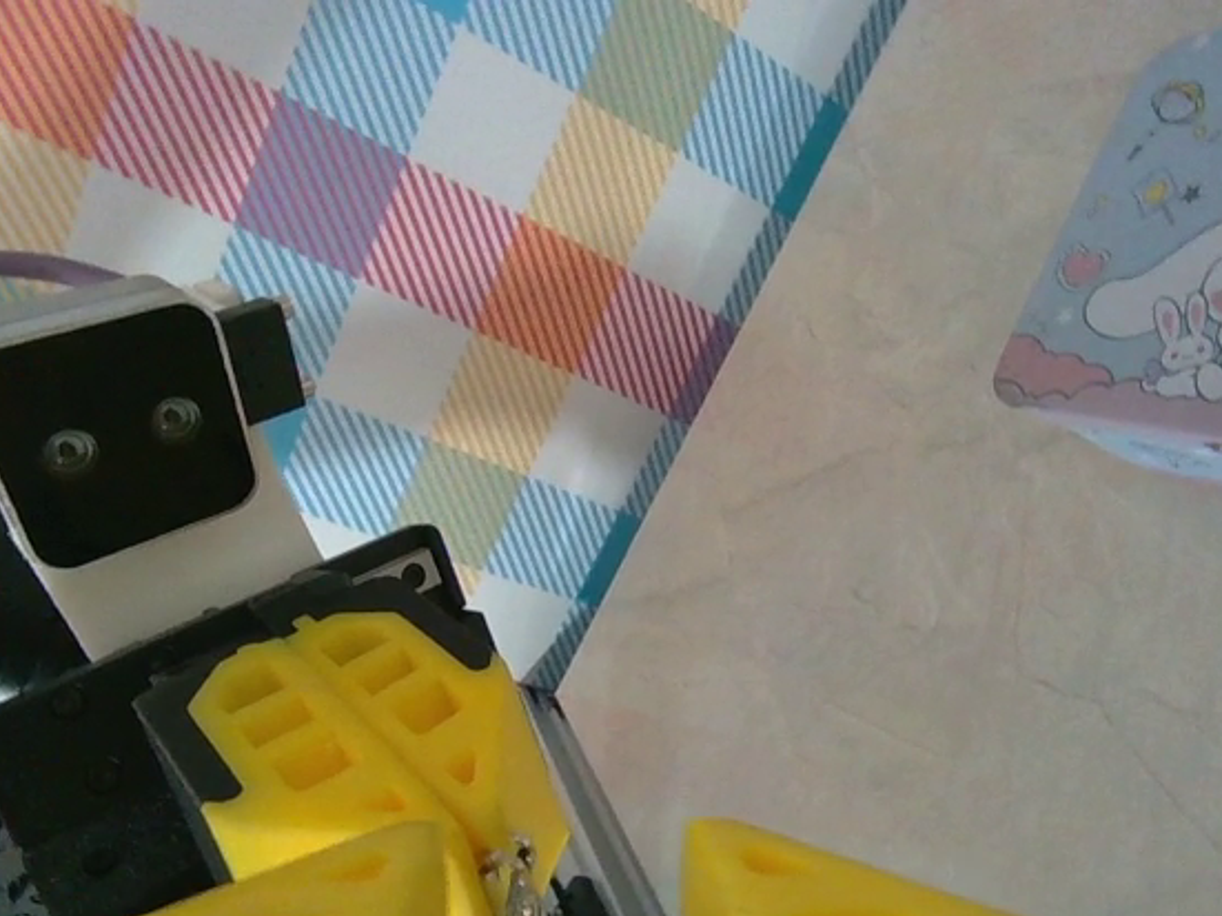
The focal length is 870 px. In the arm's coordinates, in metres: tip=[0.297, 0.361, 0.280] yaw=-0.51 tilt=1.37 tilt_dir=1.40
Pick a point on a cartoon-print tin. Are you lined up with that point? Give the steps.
Cartoon-print tin: at (1154, 267)
Spot straight below the gripper: right of the image
Offset right in the image ≈ 0.052 m, after correcting for the viewing angle (in raw pixels, the point is left of the landing spot)
Offset up in the image ≈ 0.202 m
Image right, in the arm's axes = (cos(yaw), sin(yaw)) = (cos(-0.51), sin(-0.51)) = (0.873, -0.488)
Image up, in the arm's axes = (-sin(yaw), cos(yaw)) = (0.488, 0.873)
Move = offset right × image right + offset up × image up = 0.052 × (0.873, -0.488) + 0.202 × (0.488, 0.873) = (0.144, 0.151) m
New position = tip + move = (0.297, 0.361) + (0.144, 0.151) = (0.441, 0.512) m
Distance to move = √(0.144² + 0.151²) = 0.209 m
Lined up (within 0.02 m)? 0.209 ≥ 0.02, so no
